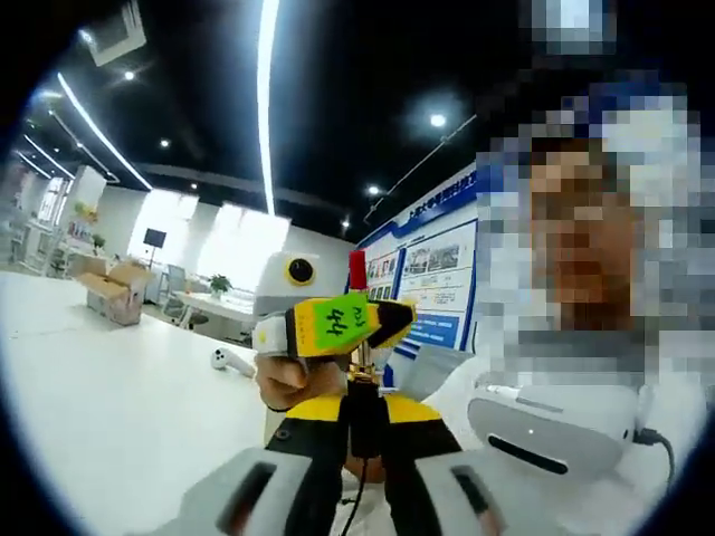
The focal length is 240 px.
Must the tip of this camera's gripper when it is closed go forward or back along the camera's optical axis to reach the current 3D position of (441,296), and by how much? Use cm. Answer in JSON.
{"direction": "forward", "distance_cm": 182.9}

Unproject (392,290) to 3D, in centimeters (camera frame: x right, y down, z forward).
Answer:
(37.3, 10.7, 293.1)

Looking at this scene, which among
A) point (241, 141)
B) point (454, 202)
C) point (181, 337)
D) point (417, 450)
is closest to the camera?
point (417, 450)

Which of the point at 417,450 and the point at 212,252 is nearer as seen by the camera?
the point at 417,450

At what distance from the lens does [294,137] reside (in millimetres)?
2490

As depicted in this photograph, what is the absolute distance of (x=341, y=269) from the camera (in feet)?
16.407

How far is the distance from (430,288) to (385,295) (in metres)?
0.978

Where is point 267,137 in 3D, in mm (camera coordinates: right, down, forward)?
(-1030, -1563, 2050)

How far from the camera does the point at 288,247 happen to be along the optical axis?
470.6 centimetres

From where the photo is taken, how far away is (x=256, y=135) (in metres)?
2.460

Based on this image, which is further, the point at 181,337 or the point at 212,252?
the point at 212,252

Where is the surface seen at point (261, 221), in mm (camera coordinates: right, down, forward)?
(-2135, -1286, 4561)

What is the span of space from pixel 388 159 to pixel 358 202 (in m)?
1.258

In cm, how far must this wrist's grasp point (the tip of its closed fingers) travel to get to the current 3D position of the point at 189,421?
34.8

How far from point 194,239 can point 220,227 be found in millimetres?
629

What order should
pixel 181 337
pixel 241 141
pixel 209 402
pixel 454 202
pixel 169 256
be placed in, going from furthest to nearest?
pixel 169 256 → pixel 241 141 → pixel 454 202 → pixel 181 337 → pixel 209 402

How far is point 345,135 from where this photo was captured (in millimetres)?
2382

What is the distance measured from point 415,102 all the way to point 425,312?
2038 mm

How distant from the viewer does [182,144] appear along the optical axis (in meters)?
2.445

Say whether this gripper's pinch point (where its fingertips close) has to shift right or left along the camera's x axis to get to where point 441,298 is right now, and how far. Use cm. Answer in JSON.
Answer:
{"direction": "right", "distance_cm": 67.8}

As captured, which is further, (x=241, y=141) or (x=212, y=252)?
(x=212, y=252)

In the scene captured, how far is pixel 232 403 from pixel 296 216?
15.515 ft

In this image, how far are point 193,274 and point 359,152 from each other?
3.813m

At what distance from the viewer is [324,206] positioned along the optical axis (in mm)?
4005

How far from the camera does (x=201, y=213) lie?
405.4cm

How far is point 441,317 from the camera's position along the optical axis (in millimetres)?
1855

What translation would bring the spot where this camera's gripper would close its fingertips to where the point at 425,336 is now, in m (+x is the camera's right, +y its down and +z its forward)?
(0.549, 0.426, 1.858)
